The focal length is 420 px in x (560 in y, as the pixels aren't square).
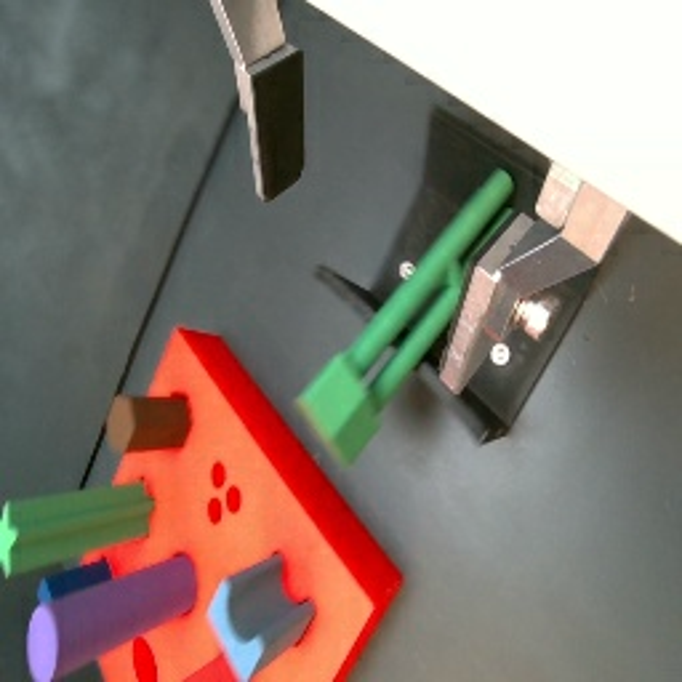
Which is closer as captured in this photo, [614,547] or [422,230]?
[614,547]

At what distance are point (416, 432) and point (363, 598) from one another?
0.292 ft

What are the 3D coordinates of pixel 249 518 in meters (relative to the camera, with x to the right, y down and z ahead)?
(-0.060, 0.093, 0.296)

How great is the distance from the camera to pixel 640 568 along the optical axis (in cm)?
22.1

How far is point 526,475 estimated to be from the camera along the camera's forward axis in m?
0.25

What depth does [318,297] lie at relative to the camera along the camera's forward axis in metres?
0.34

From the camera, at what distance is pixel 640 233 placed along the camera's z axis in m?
0.23

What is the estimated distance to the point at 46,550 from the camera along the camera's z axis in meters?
0.28

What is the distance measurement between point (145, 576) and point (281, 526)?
101 millimetres

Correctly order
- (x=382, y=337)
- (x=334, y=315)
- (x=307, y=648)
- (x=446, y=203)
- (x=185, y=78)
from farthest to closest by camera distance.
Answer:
(x=185, y=78)
(x=334, y=315)
(x=446, y=203)
(x=307, y=648)
(x=382, y=337)

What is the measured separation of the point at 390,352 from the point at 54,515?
9.93 inches

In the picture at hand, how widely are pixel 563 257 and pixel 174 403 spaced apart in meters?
0.29

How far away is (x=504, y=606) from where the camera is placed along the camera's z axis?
0.830 feet

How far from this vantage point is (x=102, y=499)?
32.0 centimetres

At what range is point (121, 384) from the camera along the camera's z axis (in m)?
0.47

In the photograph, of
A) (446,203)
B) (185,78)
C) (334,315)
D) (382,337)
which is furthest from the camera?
(185,78)

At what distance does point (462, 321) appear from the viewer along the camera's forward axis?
0.12 metres

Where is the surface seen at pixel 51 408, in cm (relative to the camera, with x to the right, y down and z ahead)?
(-30.6, 5.3, 45.0)

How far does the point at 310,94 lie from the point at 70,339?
0.31 m

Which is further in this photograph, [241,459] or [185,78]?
[185,78]

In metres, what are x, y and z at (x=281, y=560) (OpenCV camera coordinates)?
(-0.034, 0.108, 0.276)

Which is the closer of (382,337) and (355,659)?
(382,337)

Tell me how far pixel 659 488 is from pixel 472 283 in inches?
7.35
